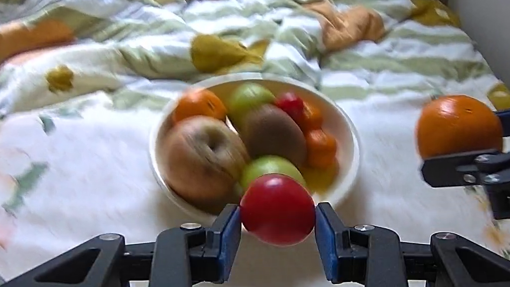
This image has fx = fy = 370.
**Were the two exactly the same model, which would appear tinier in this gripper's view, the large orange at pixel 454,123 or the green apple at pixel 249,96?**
The green apple.

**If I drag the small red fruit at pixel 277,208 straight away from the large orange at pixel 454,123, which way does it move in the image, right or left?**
Left.

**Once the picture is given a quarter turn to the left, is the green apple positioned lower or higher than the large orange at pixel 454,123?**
Lower.

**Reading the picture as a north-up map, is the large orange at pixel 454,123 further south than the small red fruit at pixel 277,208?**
No.

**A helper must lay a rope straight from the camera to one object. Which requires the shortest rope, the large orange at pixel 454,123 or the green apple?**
The large orange.

